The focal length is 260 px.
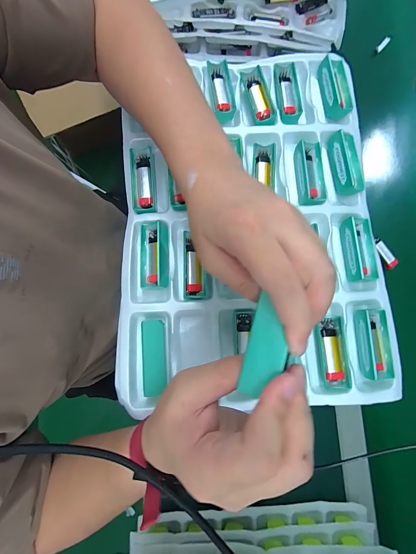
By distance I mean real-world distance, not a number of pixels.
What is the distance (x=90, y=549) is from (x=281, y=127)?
2.103 m

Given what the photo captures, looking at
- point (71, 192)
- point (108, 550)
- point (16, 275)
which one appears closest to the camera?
point (16, 275)

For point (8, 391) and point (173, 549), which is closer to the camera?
point (8, 391)

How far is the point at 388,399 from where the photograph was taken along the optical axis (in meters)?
0.291

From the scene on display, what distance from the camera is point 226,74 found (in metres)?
0.355

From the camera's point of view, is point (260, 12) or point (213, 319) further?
point (260, 12)

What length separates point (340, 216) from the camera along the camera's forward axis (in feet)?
1.092

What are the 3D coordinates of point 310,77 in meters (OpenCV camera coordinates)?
(0.145, -0.282, 0.371)

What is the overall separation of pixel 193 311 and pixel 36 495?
242 mm

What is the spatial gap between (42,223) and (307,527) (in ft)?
1.558

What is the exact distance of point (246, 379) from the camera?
16.0 cm

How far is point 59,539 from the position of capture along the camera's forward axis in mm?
269

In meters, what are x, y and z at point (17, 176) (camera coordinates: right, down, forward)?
(-0.147, -0.077, 0.202)

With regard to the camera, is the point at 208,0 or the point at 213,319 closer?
the point at 213,319

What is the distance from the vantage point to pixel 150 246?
31.5cm

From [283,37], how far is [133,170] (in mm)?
376

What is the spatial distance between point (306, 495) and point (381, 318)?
28.2 centimetres

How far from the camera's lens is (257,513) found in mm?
361

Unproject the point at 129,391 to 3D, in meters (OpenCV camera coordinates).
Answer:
(-0.085, 0.123, 0.281)

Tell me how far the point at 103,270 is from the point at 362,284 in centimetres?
33.2

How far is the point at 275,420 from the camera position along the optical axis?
0.444ft

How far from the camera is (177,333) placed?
31.2cm

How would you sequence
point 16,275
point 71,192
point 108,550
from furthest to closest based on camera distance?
point 108,550 > point 71,192 > point 16,275
